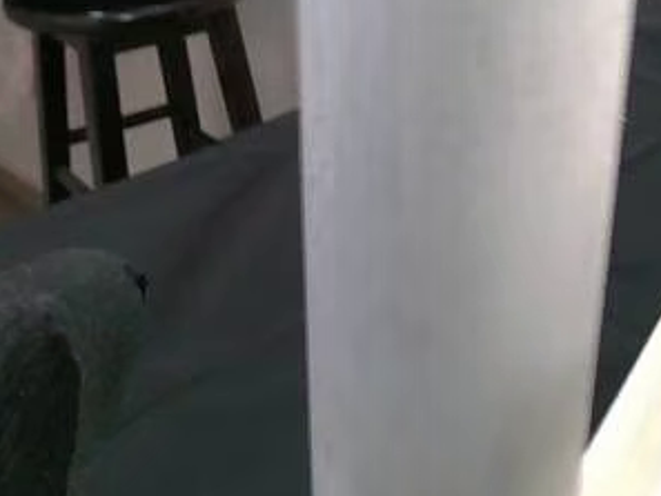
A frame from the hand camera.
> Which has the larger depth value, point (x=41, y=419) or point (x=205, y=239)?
point (x=205, y=239)
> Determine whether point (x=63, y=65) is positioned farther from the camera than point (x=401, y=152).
yes
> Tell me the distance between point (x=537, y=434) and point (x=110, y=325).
approximately 47mm
